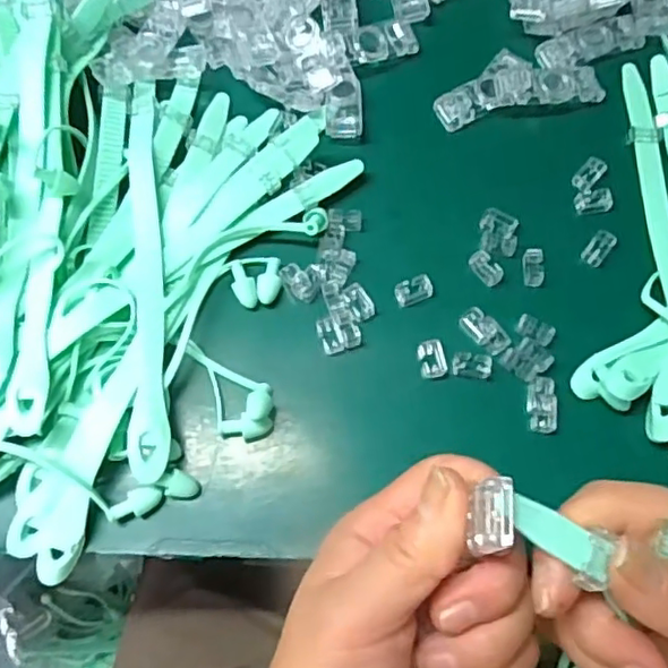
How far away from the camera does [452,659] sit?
7.98 inches

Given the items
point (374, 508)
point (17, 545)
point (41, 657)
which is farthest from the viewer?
point (41, 657)

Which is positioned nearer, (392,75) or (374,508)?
(374,508)

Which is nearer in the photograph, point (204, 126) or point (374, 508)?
point (374, 508)

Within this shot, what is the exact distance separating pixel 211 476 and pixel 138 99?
7.93 inches

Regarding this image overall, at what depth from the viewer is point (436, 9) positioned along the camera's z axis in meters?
0.386

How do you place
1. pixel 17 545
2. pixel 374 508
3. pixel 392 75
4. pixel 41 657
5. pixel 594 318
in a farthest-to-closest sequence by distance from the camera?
pixel 41 657 → pixel 392 75 → pixel 594 318 → pixel 17 545 → pixel 374 508

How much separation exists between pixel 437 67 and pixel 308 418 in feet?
0.686

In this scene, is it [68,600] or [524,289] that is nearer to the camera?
[524,289]

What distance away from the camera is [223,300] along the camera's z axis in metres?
0.324

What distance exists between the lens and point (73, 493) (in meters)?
0.282

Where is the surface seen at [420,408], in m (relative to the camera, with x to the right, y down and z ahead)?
(0.040, 0.034, 0.311)

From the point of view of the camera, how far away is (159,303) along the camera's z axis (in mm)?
306

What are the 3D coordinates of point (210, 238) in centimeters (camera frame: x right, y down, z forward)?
(-6.0, -4.6, 32.6)

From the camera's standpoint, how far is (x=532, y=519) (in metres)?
0.191

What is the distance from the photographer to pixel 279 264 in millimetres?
327

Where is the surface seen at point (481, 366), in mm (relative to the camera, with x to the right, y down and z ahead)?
(69, 15, 312)

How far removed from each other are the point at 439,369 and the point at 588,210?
4.55 inches

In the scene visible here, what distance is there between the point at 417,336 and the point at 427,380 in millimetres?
22

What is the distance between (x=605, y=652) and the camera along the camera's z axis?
0.668 feet

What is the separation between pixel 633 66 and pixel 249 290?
246mm

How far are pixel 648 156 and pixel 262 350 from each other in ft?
0.737

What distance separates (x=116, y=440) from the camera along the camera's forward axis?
287 mm
